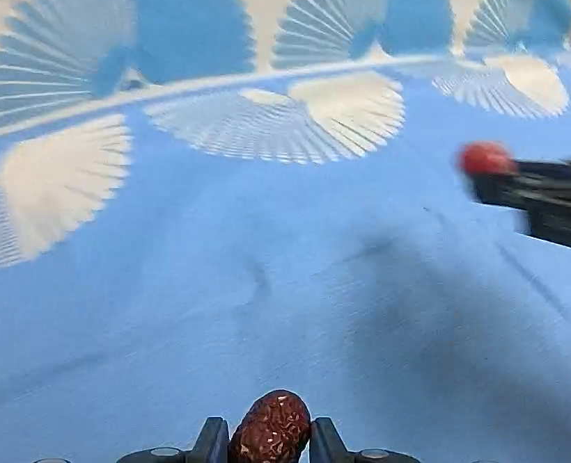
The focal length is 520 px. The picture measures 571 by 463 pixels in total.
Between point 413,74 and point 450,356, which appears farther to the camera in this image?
point 413,74

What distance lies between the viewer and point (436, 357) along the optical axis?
312 mm

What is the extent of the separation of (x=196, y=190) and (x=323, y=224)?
0.353 feet

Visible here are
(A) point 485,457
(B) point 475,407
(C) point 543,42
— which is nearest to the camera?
(A) point 485,457

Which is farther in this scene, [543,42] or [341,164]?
[543,42]

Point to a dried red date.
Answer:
[270,436]

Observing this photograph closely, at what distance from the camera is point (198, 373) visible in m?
0.296

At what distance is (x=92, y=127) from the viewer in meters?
0.460

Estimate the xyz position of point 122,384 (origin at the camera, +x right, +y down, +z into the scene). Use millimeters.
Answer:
(-97, 89, 287)

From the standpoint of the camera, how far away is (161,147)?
45.4cm

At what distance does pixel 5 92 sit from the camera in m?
0.414

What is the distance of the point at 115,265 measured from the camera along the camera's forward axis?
0.355 metres

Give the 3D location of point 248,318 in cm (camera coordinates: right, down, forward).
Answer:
(-2.4, 5.6, 32.7)

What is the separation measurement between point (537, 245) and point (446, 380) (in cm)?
17.1

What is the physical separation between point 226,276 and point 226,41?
10.99 inches

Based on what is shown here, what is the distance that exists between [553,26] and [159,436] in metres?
0.829

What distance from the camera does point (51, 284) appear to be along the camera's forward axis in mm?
339

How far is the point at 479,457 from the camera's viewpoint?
0.260m
